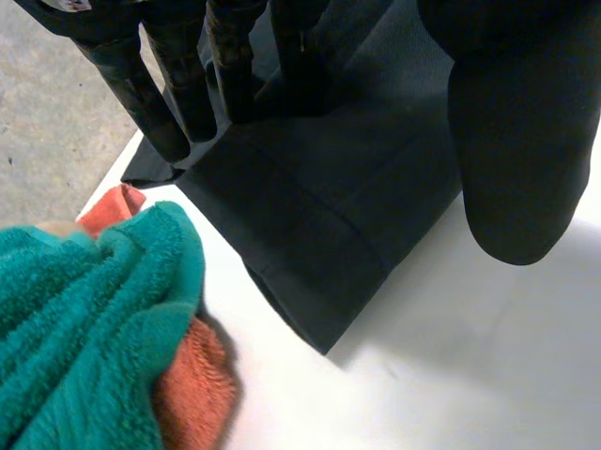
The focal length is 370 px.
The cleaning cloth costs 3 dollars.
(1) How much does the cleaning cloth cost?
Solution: 3 dollars
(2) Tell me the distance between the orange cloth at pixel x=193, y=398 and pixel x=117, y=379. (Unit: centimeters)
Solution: ~3.0 centimeters
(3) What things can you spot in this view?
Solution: There are black gripper fingers, a black piece of fabric, a teal cloth, an orange cloth, a white surface and a grey floor.
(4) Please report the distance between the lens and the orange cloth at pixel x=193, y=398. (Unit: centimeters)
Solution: ~14.7 centimeters
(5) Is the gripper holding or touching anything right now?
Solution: Possibly the black fabric, but contact isn't clear
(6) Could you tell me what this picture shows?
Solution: A black gripper reaches over dark fabric on a white surface, with fluffy teal and orange cloths lying to the left and a speckled floor beyond.
